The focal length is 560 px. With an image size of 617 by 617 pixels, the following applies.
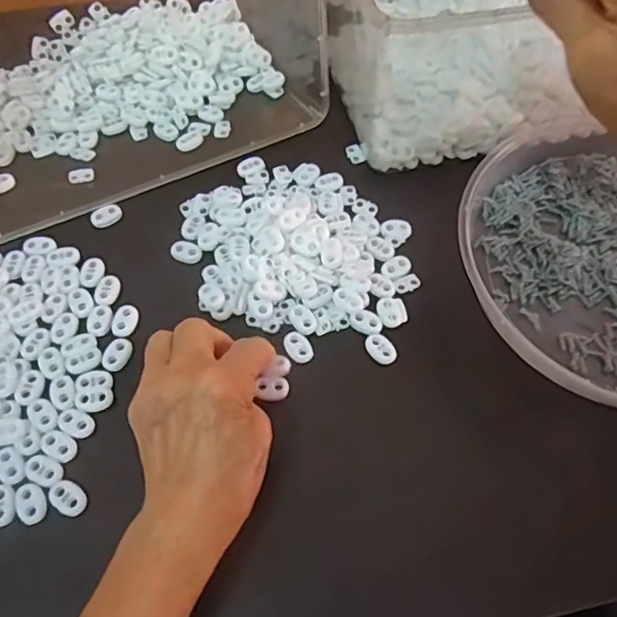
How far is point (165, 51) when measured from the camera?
1.549 feet

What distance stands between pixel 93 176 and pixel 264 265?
0.165 metres

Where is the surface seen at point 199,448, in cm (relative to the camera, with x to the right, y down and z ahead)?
(-5.2, 6.7, 26.9)

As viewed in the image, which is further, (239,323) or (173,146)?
(173,146)

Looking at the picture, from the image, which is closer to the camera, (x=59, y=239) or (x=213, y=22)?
(x=59, y=239)

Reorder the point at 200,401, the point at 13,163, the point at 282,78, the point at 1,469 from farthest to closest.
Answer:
the point at 282,78
the point at 13,163
the point at 1,469
the point at 200,401

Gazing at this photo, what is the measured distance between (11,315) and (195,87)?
9.31 inches

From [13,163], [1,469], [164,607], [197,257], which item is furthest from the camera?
[13,163]

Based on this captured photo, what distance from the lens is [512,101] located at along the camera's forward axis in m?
0.439

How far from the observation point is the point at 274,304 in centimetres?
37.9

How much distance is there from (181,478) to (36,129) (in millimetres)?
335

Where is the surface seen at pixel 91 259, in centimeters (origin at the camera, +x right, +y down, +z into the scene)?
(-15.4, -3.5, 39.9)

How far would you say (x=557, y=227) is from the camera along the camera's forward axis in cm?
42.3

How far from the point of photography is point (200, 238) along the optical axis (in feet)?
1.337

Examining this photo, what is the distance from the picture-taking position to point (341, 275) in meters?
0.388

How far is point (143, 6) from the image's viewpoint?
1.567 ft

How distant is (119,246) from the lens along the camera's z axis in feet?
1.337

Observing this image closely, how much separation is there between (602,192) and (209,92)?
1.074 ft

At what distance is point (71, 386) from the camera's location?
0.352 metres

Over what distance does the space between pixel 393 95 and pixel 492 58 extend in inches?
3.23

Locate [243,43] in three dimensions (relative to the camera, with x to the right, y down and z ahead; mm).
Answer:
(-56, -231, 490)

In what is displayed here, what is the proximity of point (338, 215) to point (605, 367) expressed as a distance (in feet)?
0.692

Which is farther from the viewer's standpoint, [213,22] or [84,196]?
[213,22]
